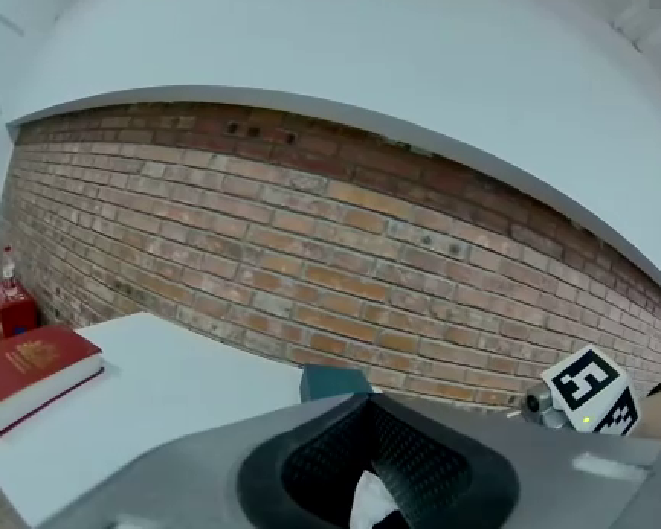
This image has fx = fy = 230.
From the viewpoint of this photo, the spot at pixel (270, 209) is 63.3 centimeters away.
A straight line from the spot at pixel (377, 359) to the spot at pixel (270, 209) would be 51.3 centimeters long.
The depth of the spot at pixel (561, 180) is 41.2 centimeters.
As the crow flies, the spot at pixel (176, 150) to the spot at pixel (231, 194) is 28.6 centimeters.
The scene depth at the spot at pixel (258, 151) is 63.8 centimeters.
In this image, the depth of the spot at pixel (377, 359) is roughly 60.3 centimeters.
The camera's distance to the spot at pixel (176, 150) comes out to 67.0 centimeters.
